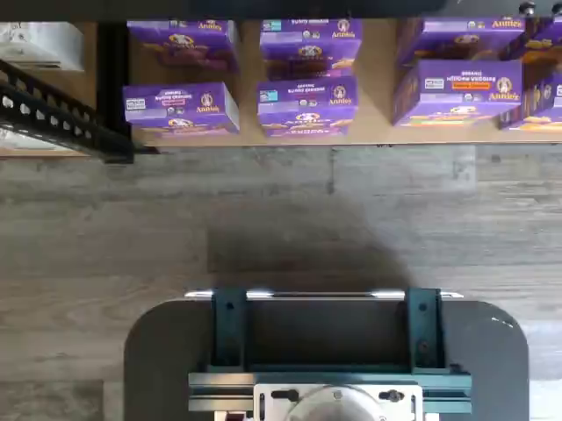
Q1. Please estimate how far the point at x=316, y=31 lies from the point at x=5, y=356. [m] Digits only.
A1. 0.839

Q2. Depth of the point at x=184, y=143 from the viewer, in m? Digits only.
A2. 0.948

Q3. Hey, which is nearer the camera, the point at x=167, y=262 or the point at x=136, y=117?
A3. point at x=136, y=117

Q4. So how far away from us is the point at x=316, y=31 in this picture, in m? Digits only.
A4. 0.720

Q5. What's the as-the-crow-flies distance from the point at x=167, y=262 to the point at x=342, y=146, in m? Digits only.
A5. 0.401

